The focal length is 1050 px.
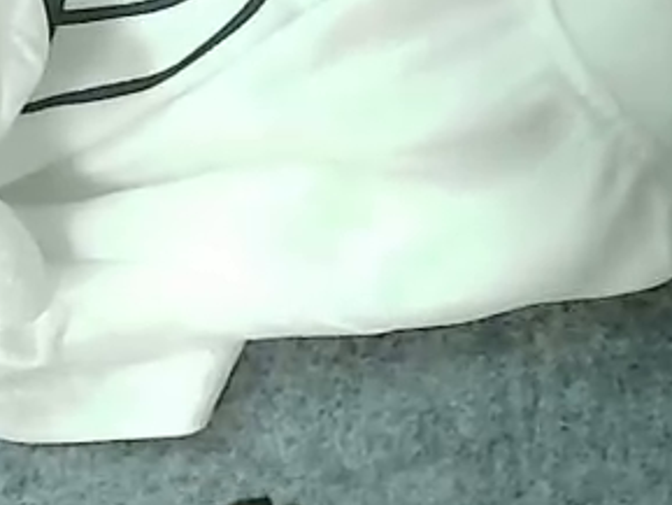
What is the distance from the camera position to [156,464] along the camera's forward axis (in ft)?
0.747

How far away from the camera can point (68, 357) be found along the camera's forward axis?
0.215 meters

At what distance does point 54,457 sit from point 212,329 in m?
0.057

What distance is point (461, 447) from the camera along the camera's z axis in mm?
212

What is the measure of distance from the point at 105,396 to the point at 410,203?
0.078m

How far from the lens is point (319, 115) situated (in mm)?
201

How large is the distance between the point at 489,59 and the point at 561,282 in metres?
0.042

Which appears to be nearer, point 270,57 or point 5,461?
point 270,57

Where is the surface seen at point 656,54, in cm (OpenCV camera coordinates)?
(5.4, -3.3, 18.2)

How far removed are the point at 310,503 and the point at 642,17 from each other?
4.54 inches

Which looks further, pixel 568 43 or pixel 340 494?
pixel 340 494

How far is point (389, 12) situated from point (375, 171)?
0.029 metres

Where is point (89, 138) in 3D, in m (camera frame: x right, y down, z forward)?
(-0.050, -0.023, 0.214)

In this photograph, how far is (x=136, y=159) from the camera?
21.2 centimetres

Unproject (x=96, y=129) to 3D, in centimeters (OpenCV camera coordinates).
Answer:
(-4.8, -2.4, 21.4)

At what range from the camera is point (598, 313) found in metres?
0.204

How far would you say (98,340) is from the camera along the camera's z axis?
0.700 feet

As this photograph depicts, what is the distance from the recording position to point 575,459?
0.207 metres

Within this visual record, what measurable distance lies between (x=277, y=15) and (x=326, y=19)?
1.1 centimetres

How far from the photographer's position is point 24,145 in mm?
214

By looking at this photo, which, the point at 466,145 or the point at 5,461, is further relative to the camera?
the point at 5,461

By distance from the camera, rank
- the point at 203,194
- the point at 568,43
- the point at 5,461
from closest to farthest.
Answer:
the point at 568,43, the point at 203,194, the point at 5,461

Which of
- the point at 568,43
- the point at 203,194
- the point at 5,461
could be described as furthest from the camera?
the point at 5,461
